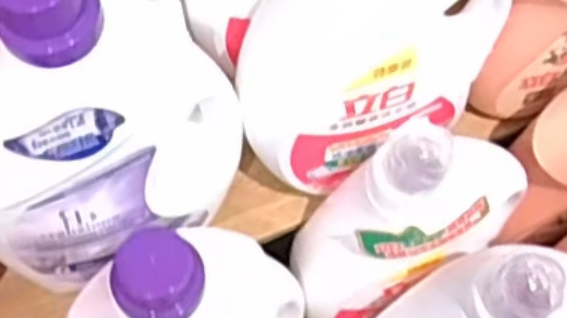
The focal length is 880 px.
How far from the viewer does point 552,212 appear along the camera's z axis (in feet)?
2.752

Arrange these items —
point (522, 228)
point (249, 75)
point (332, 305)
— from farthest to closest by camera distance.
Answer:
1. point (522, 228)
2. point (332, 305)
3. point (249, 75)

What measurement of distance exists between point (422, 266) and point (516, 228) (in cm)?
17.9

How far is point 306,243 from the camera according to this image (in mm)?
782

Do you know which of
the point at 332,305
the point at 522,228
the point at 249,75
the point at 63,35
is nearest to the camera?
the point at 63,35

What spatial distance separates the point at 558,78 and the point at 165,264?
1.459ft

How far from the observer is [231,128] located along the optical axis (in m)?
0.724

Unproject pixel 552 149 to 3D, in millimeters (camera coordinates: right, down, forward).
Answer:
(231, -8, 758)

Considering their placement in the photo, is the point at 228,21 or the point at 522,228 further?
the point at 522,228

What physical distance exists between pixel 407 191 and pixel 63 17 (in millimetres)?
283

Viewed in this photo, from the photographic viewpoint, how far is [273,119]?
695mm

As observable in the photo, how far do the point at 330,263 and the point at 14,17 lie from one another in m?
0.364

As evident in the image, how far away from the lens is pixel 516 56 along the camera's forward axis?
0.763m

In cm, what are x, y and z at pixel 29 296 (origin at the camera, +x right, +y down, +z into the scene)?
(-22.4, 12.1, 77.2)

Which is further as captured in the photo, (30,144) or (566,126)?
(566,126)

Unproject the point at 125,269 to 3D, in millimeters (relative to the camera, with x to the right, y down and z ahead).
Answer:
(-99, 69, 548)

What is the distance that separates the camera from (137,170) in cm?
60.5

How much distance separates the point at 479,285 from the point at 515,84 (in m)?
0.272

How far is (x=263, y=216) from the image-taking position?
827mm

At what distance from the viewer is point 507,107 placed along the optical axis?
83.3cm

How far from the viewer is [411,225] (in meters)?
0.663

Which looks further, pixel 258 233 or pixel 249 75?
pixel 258 233

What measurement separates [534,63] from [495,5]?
0.107 m
